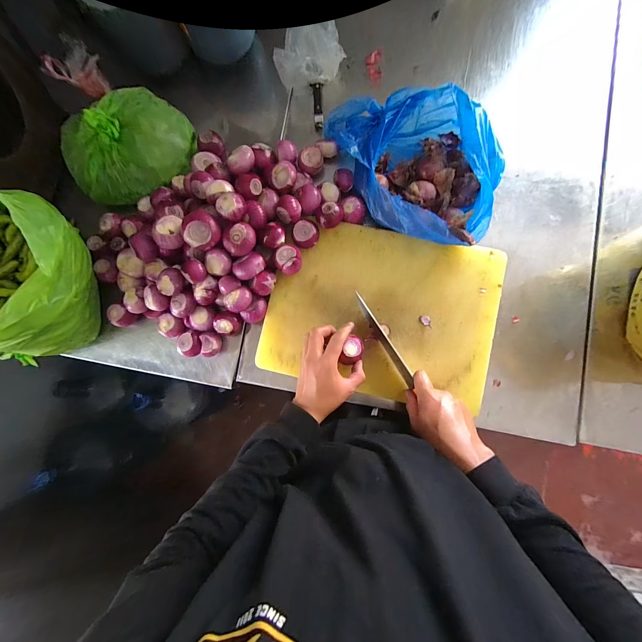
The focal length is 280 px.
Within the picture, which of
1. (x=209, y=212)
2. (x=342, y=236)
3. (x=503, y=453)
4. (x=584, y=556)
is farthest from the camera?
(x=503, y=453)

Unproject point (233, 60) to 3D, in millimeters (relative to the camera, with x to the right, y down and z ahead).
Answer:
(-188, -558, 607)

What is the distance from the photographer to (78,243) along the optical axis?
483 mm

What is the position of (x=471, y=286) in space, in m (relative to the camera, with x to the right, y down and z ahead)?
(0.267, -0.061, 0.503)

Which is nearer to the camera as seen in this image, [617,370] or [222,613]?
[222,613]

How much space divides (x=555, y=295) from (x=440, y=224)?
253 mm

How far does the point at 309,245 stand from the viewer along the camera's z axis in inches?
20.30

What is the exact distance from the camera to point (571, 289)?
0.51 m

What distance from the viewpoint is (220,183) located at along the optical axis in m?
0.47

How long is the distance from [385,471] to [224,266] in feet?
1.28

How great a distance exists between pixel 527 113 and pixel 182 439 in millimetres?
1593

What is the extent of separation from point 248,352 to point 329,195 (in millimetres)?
336

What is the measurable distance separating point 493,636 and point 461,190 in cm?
58.0

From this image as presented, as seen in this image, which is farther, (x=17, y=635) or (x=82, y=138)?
(x=17, y=635)

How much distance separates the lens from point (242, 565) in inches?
8.77

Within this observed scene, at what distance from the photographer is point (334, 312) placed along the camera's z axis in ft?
1.72

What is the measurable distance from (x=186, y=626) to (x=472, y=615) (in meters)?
0.18

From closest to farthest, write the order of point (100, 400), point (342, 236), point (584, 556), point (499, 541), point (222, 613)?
point (222, 613) → point (499, 541) → point (584, 556) → point (342, 236) → point (100, 400)

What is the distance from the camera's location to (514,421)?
496mm

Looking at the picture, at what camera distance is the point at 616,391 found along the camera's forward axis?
0.49 meters

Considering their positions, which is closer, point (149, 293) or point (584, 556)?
point (584, 556)

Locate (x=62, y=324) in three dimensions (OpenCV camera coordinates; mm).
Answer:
(-441, 6, 482)

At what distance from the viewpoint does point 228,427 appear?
1266mm
